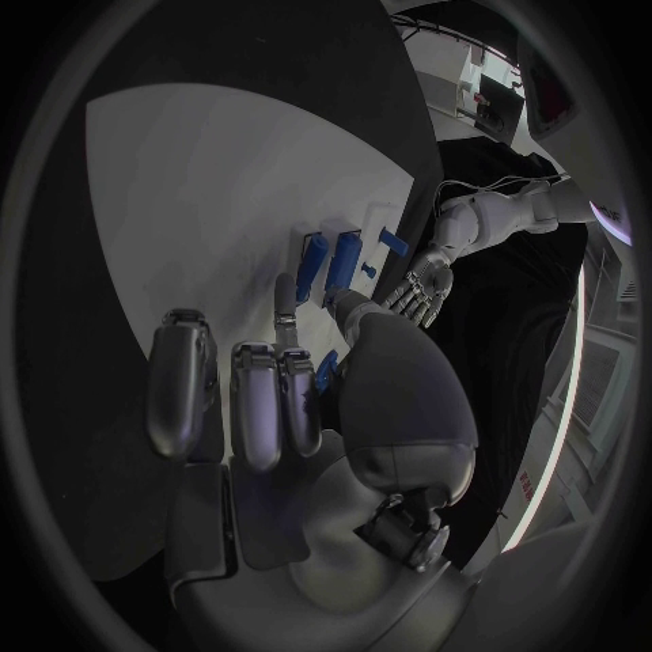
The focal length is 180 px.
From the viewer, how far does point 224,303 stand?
0.12m

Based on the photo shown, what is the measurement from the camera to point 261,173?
0.297ft

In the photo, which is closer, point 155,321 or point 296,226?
point 155,321

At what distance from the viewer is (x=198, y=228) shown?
79mm

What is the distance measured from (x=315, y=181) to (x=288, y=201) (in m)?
0.03

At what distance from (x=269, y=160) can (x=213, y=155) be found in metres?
0.04

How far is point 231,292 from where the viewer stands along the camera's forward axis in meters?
0.12

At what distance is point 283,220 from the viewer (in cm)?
12.3

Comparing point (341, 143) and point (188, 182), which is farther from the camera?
point (341, 143)

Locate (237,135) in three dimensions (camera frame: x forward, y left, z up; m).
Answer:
(0.067, 0.042, 0.077)

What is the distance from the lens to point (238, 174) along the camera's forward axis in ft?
0.26

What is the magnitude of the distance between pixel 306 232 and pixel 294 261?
0.073 ft

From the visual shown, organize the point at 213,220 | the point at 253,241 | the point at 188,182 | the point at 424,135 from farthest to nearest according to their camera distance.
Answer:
the point at 424,135 > the point at 253,241 > the point at 213,220 > the point at 188,182

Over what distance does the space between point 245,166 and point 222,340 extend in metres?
0.10

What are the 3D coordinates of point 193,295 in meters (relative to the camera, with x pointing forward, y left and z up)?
(0.093, 0.076, 0.014)

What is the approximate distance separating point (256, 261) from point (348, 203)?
0.11 meters

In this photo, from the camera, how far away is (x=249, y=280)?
126mm

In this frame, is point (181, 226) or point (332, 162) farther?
point (332, 162)

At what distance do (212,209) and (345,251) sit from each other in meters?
0.11

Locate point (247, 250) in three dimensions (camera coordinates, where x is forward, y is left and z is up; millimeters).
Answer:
(113, 49, 40)

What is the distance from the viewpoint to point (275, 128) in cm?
8.0

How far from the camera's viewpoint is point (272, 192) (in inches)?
4.09

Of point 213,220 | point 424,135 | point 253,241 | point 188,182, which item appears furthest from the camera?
point 424,135
